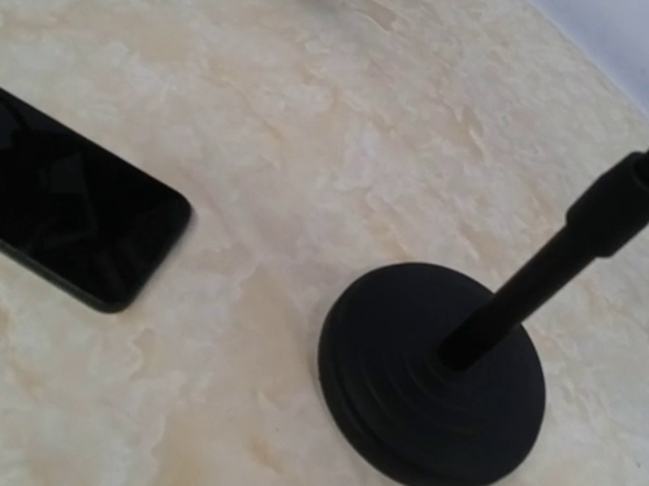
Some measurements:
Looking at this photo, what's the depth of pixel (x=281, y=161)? Approximately 35.0 centimetres.
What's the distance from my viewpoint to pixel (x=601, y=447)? Approximately 31.5 centimetres.
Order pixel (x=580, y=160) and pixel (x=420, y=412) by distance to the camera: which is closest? Pixel (x=420, y=412).
